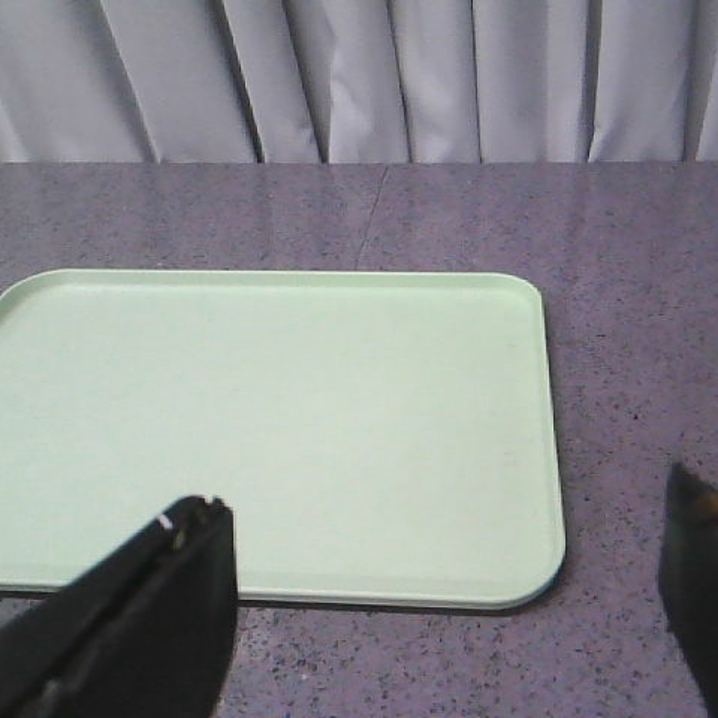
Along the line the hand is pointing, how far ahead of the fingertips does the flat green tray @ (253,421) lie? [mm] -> 279 mm
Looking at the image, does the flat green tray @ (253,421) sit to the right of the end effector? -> no
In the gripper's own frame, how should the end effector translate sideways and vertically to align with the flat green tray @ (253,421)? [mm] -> left: 104 mm, then down: 119 mm
